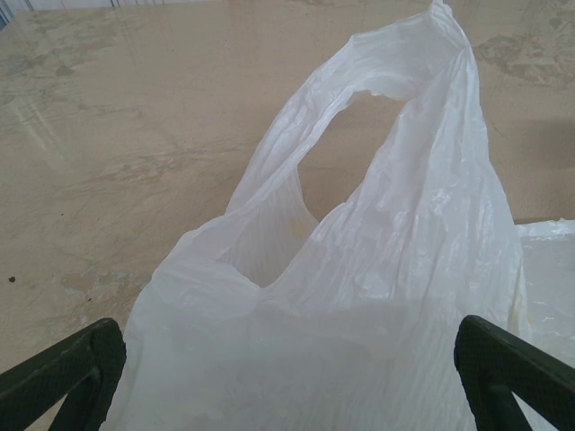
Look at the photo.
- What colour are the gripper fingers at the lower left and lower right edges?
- The gripper fingers are black.
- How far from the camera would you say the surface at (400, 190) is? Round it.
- 0.12 m
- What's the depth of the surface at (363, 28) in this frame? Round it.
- 0.34 m
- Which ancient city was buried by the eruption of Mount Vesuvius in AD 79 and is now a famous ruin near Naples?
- Pompeii
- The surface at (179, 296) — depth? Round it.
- 0.13 m
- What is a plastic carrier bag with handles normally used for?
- It is normally used for carrying shopping or other items.
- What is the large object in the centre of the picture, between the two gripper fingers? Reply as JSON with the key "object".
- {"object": "white plastic bag"}
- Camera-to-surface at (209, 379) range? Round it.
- 0.13 m
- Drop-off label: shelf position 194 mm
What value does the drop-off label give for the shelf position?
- The label gives a shelf position of 194 mm.
